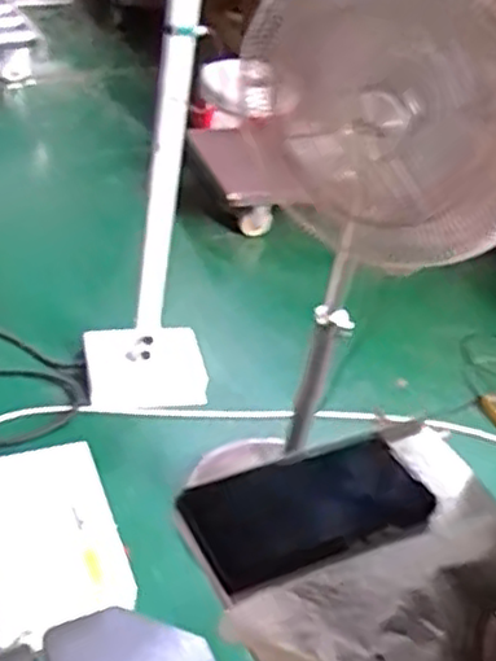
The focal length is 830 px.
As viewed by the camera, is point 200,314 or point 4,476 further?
point 200,314

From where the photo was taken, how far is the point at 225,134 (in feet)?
9.470

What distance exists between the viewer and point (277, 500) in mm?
559

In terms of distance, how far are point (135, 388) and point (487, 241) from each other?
3.862 ft

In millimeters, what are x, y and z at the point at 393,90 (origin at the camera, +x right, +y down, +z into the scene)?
(201, -334, 1165)

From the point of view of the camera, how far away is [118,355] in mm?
2187

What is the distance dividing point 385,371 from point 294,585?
6.438 feet

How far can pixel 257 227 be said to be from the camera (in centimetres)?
280.3

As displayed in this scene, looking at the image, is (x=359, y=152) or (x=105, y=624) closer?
(x=105, y=624)

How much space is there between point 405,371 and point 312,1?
1400 mm

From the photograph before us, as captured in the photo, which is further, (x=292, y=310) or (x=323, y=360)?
(x=292, y=310)

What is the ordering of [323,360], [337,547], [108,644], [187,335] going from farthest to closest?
1. [187,335]
2. [323,360]
3. [108,644]
4. [337,547]

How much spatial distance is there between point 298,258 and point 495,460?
786 mm

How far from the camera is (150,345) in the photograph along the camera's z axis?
2189 mm

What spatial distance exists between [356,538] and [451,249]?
0.824 meters

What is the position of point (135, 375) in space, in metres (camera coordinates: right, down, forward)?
(-0.298, 0.118, 2.182)

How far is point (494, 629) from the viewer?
46.0 centimetres

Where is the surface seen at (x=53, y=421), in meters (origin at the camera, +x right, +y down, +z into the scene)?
(-0.495, 0.232, 2.093)

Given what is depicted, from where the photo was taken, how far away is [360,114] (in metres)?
1.165

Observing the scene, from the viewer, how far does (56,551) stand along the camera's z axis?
5.530ft

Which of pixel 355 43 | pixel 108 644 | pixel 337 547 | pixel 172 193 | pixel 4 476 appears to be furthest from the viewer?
pixel 172 193

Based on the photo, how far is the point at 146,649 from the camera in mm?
605

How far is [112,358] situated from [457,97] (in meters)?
1.264
